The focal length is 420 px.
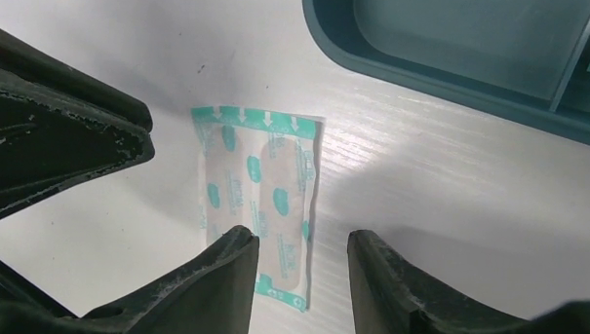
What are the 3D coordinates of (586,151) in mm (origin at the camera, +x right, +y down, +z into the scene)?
(88, -5, 123)

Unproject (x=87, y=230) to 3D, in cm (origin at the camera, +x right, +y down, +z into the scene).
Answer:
(-13.3, 4.1, 27.1)

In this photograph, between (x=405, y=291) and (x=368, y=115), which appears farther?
(x=368, y=115)

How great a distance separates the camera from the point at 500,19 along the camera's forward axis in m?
0.13

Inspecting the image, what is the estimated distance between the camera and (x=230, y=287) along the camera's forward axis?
10.5cm

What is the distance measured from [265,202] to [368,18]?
0.291 ft

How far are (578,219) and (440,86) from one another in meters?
0.06

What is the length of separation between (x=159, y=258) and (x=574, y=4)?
0.723 ft

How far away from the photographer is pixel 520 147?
0.13 m

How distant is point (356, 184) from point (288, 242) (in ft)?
0.15

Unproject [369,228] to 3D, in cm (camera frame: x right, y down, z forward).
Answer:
(3.0, 2.5, 16.6)

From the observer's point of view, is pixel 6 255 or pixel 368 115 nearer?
pixel 368 115

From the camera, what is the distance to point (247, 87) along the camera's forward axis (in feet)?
0.60

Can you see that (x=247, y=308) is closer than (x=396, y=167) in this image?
Yes

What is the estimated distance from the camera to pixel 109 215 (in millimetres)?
255

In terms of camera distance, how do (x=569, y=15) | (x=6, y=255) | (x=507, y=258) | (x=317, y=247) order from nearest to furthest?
(x=569, y=15)
(x=507, y=258)
(x=317, y=247)
(x=6, y=255)

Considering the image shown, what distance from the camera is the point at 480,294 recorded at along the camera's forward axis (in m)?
0.15

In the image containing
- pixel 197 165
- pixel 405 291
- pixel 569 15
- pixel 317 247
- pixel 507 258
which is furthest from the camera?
pixel 197 165

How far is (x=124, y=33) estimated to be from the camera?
217 millimetres

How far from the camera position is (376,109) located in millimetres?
155

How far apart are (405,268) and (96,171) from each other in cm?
10.9

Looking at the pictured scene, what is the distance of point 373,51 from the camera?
147 millimetres

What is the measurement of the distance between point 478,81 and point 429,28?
0.078 ft
